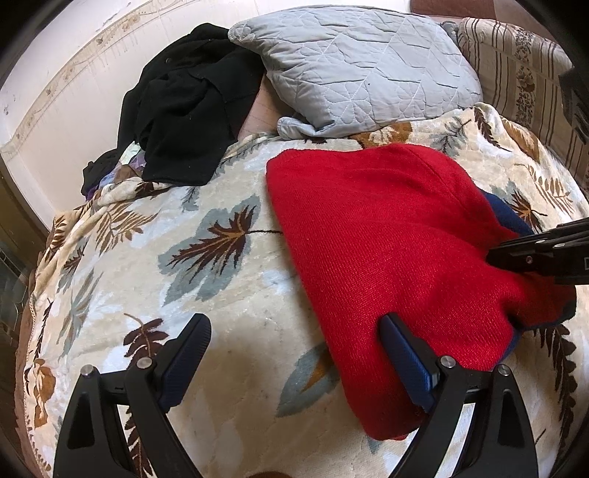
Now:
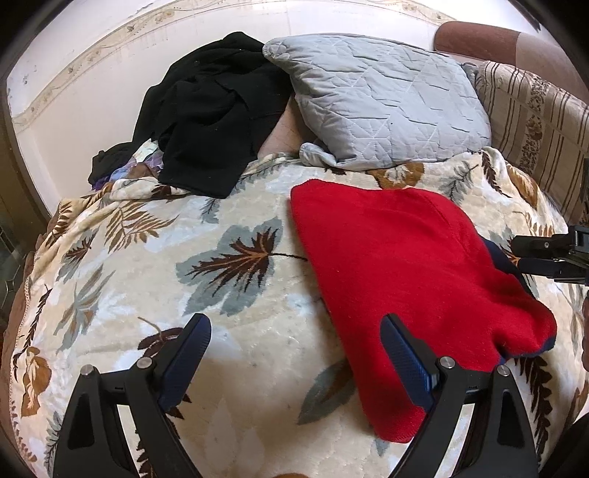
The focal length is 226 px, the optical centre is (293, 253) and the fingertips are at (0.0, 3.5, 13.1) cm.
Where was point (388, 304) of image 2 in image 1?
[368, 274]
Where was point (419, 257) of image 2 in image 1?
[404, 214]
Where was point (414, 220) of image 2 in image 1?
[400, 177]
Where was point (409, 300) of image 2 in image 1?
[393, 267]
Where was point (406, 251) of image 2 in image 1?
[391, 211]
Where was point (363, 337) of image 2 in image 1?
[343, 314]
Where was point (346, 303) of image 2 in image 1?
[321, 276]
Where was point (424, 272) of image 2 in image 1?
[411, 234]
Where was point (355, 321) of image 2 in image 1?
[331, 295]
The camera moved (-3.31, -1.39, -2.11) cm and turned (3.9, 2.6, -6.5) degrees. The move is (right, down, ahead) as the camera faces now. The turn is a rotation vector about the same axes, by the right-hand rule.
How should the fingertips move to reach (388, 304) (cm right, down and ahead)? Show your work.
Same point in image 1: (368, 274)
Lens distortion: too large to triangulate
Estimated depth ≈ 14.4 cm
Right of the camera ≈ 6.5 cm
Down from the camera ≈ 3.6 cm
Offset = (right, down, depth) - fingertips = (6.5, 3.6, 14.4) - (0.0, 3.5, 13.1) = (6.5, 0.1, 1.3) cm
Between the fingers? no
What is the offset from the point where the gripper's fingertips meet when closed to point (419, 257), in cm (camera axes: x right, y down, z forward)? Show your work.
Same point in image 1: (404, 214)
Lens distortion: too large to triangulate
Estimated depth ≈ 17.8 cm
Right of the camera ≈ 11.1 cm
Down from the camera ≈ 0.3 cm
Offset = (right, down, depth) - fingertips = (11.1, 0.3, 17.8) - (0.0, 3.5, 13.1) = (11.1, -3.2, 4.7) cm
Between the fingers? no
